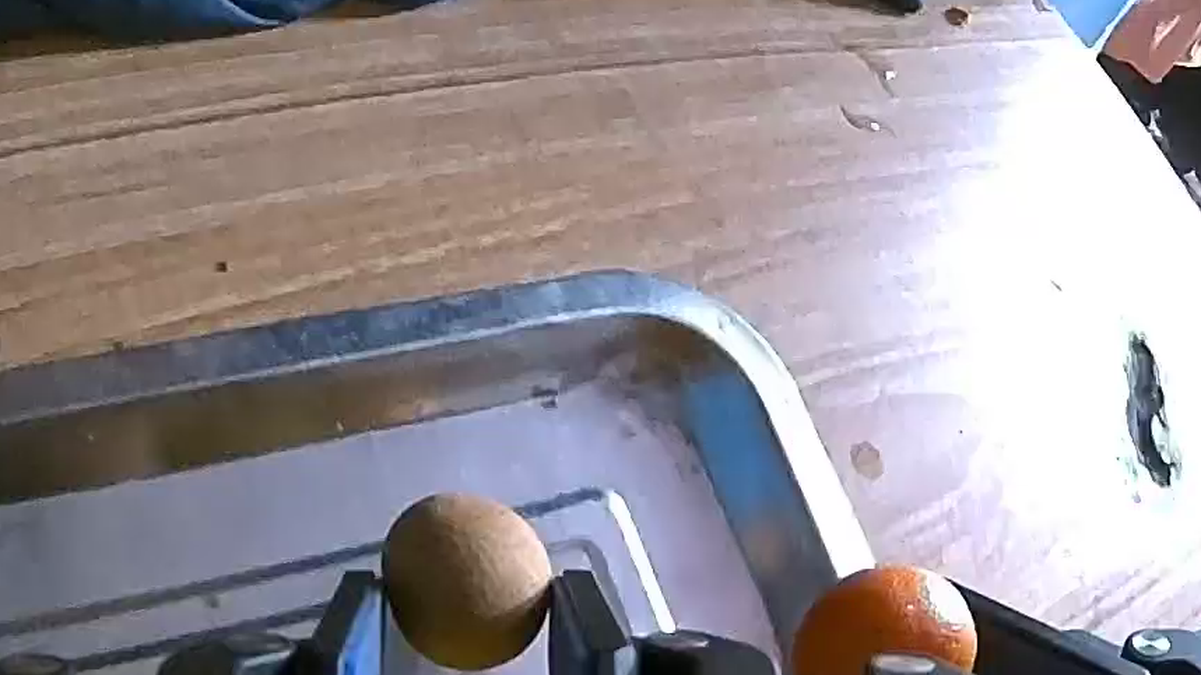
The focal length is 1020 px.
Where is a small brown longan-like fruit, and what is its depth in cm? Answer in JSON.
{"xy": [466, 582], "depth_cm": 12.5}
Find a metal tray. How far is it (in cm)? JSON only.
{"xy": [123, 400], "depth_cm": 17.4}
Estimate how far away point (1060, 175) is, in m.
0.318
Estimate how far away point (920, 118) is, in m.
0.306
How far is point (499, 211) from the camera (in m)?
0.237
